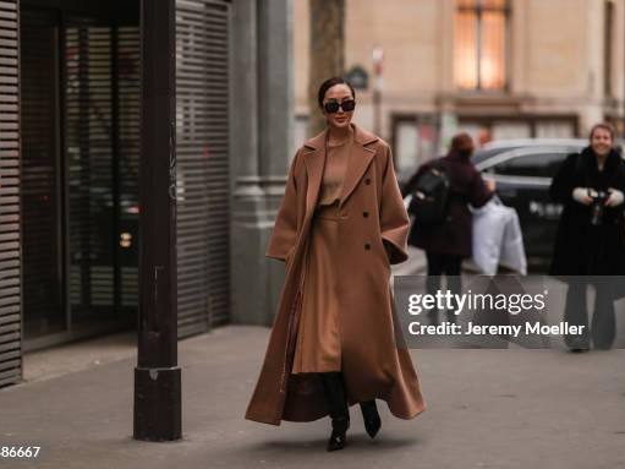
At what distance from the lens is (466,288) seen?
13.6m

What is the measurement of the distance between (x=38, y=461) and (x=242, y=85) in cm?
672

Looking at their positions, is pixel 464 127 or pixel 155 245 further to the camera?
pixel 464 127

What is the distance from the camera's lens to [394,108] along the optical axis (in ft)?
142

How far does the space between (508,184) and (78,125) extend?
8.37 m

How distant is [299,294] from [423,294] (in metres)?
4.93

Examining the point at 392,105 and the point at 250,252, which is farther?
the point at 392,105

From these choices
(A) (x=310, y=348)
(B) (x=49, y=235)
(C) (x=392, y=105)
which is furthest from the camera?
(C) (x=392, y=105)

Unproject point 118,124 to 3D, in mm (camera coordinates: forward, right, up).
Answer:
(13718, -1638, 927)

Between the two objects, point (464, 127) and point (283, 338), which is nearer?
point (283, 338)

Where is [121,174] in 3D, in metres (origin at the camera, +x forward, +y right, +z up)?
(13.80, -1.62, 0.51)

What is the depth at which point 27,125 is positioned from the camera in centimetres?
1250

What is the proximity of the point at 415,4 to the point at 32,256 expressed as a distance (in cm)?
3175

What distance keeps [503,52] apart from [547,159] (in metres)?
23.9

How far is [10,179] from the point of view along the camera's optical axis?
34.4 ft

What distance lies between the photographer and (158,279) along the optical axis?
8.43 metres

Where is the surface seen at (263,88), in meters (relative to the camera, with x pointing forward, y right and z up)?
(14.47, -0.43, 1.29)

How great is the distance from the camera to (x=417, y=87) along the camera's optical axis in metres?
43.6

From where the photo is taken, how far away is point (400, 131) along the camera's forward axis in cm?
4298

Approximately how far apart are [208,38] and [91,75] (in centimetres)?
107

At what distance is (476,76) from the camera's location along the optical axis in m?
44.2

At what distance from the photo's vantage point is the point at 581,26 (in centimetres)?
4322

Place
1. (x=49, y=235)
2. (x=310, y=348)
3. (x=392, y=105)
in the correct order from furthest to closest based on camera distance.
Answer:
(x=392, y=105), (x=49, y=235), (x=310, y=348)
